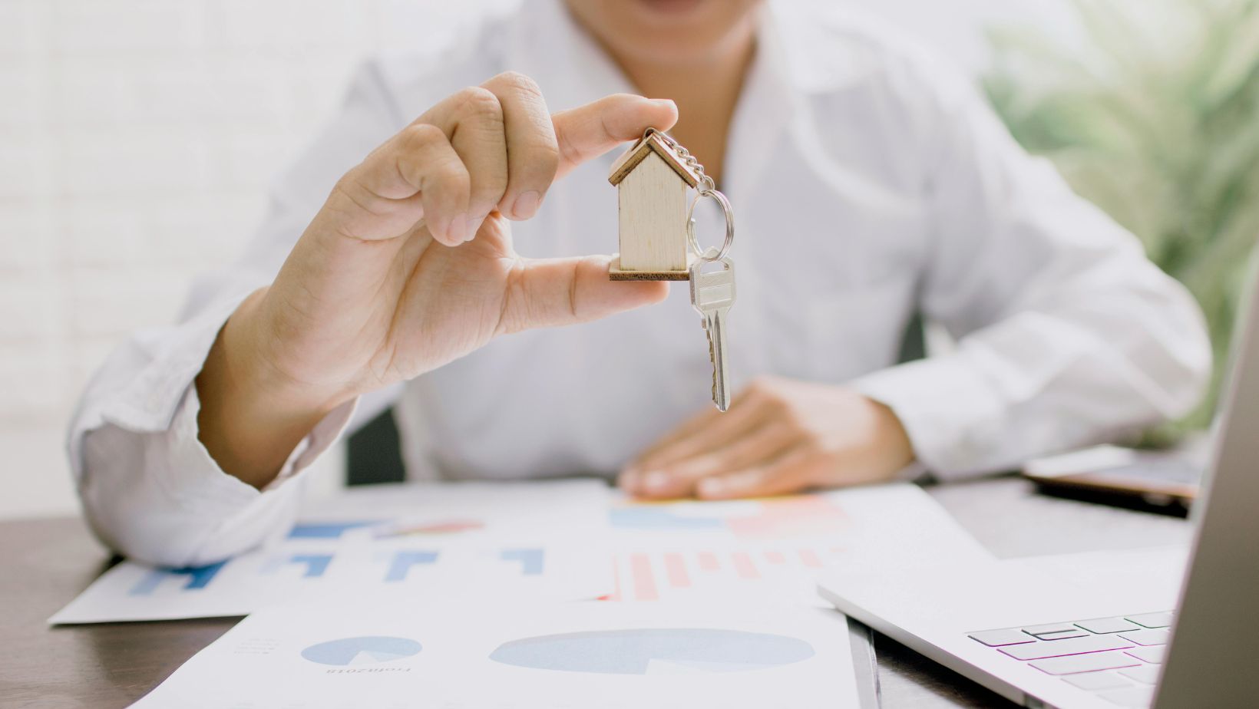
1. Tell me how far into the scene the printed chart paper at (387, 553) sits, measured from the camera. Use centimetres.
61.2 cm.
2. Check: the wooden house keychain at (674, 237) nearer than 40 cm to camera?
No.
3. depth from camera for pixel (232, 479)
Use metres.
0.599 m.
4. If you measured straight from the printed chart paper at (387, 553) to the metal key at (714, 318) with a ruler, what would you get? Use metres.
0.213 m.
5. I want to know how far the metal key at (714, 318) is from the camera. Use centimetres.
50.3 cm.
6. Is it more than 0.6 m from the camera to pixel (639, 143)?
No.
